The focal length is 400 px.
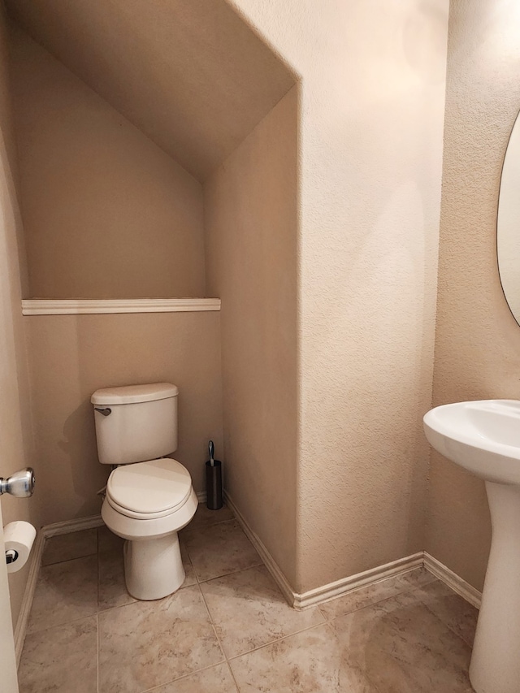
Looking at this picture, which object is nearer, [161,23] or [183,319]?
[161,23]

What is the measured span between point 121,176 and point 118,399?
1264 millimetres

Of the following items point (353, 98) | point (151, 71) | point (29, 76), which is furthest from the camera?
point (29, 76)

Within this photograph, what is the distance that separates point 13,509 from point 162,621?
665 mm

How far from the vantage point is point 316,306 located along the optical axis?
1349mm

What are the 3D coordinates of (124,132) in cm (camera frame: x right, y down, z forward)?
(-75, -119, 219)

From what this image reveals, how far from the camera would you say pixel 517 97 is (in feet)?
4.12

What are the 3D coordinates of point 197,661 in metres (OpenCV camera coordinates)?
(-0.20, 1.02, 1.27)

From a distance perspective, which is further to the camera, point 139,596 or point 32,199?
point 32,199

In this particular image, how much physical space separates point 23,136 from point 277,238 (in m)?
1.55

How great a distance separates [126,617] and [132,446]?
667mm

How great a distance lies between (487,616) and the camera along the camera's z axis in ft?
3.69

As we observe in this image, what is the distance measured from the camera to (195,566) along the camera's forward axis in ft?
5.67

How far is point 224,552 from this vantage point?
5.96 feet

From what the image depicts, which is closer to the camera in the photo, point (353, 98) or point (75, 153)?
point (353, 98)

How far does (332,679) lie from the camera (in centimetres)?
121

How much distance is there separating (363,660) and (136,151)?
253 cm

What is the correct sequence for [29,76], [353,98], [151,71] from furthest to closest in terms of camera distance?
[29,76]
[151,71]
[353,98]

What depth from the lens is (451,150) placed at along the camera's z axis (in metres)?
1.48

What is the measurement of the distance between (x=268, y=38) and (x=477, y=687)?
201 cm

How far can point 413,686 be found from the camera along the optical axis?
3.89ft

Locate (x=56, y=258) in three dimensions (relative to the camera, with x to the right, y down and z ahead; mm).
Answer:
(-1098, -473, 2131)

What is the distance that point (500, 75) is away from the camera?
4.24ft
